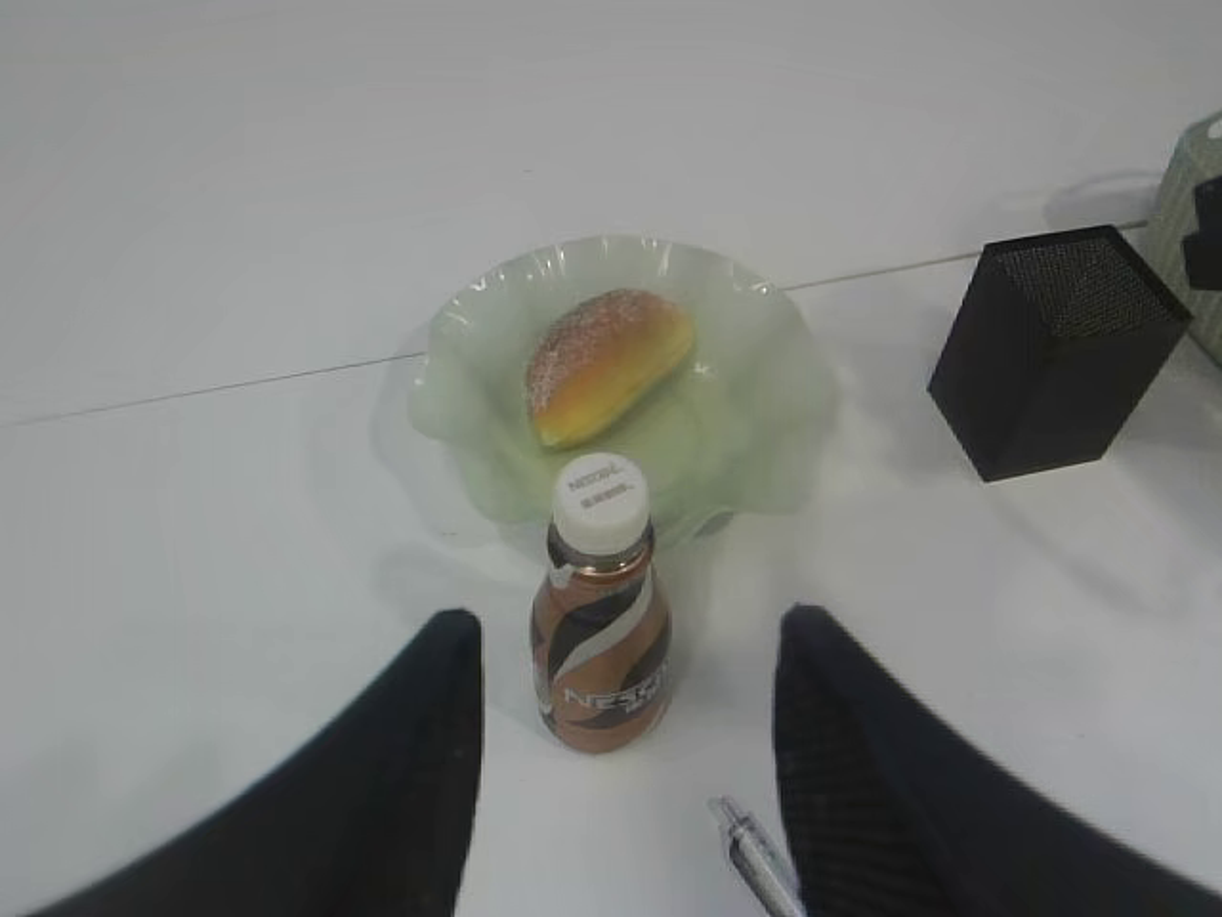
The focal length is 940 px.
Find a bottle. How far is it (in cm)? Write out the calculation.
Pixel: (600, 616)
Opposite edges: (535, 602), (665, 602)
Size in the image = 665 - 535 = 130 px
Actual size ≈ 4.9 cm
Distance = focal length * actual size / size in the image = 940 * 4.9 / 130 = 35.4 cm
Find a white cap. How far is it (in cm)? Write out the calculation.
Pixel: (600, 497)
Opposite edges: (600, 453), (600, 554)
Size in the image = 554 - 453 = 101 px
Actual size ≈ 3.3 cm
Distance = focal length * actual size / size in the image = 940 * 3.3 / 101 = 30.7 cm
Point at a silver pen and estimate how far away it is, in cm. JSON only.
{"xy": [757, 860], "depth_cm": 38.0}
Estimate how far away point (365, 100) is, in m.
0.742
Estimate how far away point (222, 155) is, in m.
0.692
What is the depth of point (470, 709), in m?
0.109
